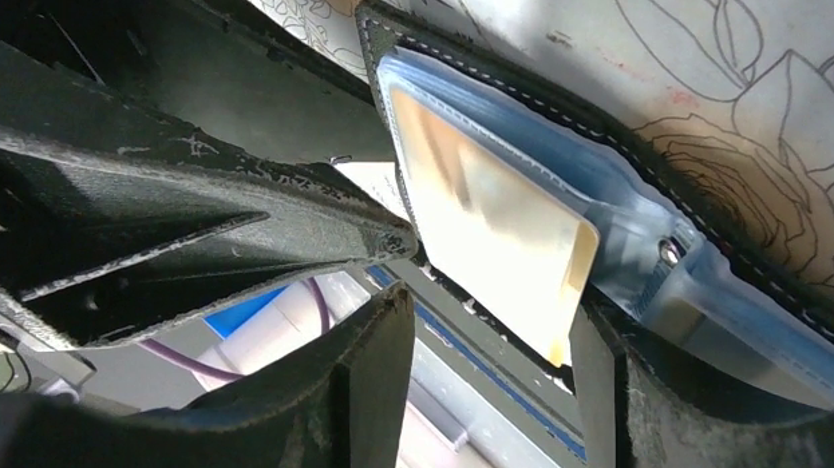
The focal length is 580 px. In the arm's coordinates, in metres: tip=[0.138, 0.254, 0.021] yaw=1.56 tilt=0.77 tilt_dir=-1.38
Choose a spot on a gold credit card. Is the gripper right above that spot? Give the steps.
Gold credit card: at (510, 244)
Where the gripper would land: (503, 277)
Gap right in the image ≈ 0.002 m
Gap up in the image ≈ 0.019 m
Image right, in the arm's axes = (cos(yaw), sin(yaw)) = (cos(1.56), sin(1.56)) = (0.011, 1.000)
Image up, in the arm's axes = (-sin(yaw), cos(yaw)) = (-1.000, 0.011)
Move = gap right × image right + gap up × image up = 0.002 × (0.011, 1.000) + 0.019 × (-1.000, 0.011) = (-0.019, 0.002) m
Goal = tip + move = (0.138, 0.254) + (-0.019, 0.002) = (0.119, 0.256) m
Distance to move = √((-0.019)² + 0.002²) = 0.019 m
Lined up (within 0.02 m)? 0.019 < 0.02, so yes
